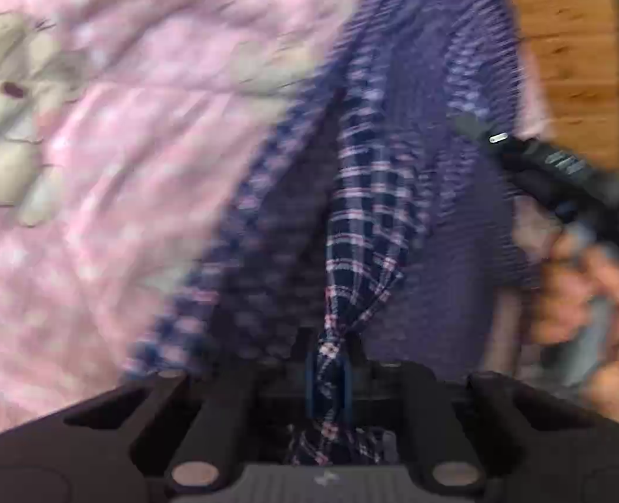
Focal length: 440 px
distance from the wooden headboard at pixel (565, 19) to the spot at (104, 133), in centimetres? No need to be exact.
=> 66 cm
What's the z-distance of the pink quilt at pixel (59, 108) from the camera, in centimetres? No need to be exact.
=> 11 cm
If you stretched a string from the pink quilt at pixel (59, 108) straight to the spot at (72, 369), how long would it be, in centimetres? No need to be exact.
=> 7 cm
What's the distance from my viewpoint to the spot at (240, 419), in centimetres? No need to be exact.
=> 8 cm
